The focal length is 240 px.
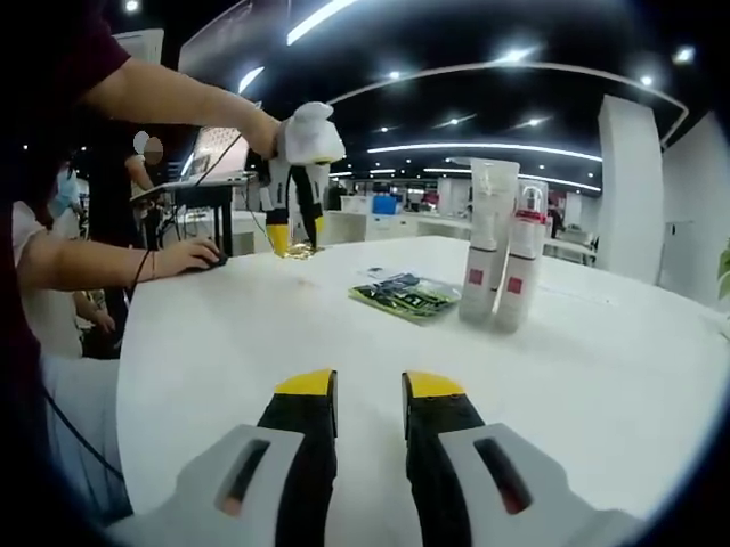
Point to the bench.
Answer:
[639, 365]

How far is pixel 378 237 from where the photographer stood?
9.945ft

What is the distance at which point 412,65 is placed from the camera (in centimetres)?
222.7

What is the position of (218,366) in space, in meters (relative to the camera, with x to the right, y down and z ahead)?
(-0.119, 0.078, 0.151)

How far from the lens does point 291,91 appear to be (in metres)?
3.02

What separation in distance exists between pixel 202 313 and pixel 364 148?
5562 millimetres

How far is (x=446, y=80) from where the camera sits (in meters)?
2.46

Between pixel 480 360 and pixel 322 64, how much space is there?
141.11 inches

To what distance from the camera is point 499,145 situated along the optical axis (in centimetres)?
386.5

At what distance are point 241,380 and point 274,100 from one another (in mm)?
4608

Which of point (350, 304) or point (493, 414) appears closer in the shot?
point (493, 414)

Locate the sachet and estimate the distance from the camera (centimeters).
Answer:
(301, 250), 34.4 centimeters

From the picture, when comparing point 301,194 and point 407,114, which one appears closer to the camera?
point 301,194

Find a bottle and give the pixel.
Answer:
(519, 269)

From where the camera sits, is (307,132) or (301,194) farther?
(301,194)

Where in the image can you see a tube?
[491, 242]

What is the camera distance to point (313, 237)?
35.6cm

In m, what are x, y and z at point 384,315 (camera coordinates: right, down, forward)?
(0.017, 0.055, 0.271)

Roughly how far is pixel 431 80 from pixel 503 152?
2.63 metres

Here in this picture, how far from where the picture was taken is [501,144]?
381.9cm

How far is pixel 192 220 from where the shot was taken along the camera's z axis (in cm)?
140.4
